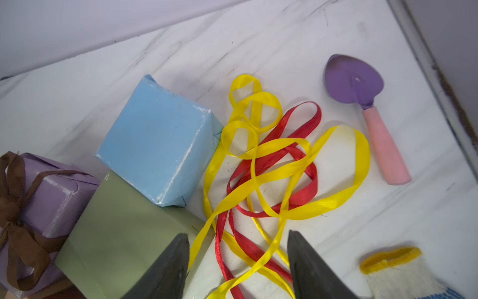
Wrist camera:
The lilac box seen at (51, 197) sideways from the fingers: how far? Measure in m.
left by 0.259 m

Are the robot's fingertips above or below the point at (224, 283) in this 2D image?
above

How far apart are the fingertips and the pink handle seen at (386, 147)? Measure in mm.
243 mm

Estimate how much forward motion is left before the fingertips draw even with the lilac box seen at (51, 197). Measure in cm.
11.5 cm

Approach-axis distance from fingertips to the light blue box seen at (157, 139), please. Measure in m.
0.142 m

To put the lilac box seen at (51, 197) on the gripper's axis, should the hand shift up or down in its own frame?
down

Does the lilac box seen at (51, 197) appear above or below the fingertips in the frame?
above

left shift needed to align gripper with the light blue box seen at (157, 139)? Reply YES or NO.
YES

